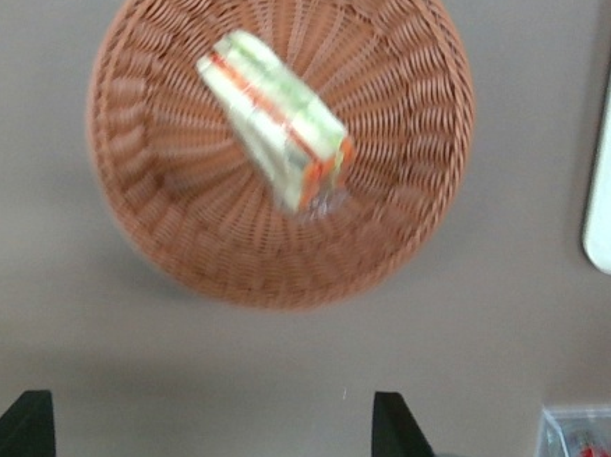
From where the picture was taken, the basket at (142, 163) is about 43.8cm away.
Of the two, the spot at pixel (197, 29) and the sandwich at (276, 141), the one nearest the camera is the sandwich at (276, 141).
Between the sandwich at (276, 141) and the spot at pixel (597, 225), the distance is 32.9cm.
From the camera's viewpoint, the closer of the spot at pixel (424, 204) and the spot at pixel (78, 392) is the spot at pixel (424, 204).
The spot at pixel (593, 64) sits 47.1cm from the camera.
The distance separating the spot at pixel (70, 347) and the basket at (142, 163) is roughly 20.5cm.
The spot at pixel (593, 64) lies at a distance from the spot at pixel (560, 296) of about 21.1cm.
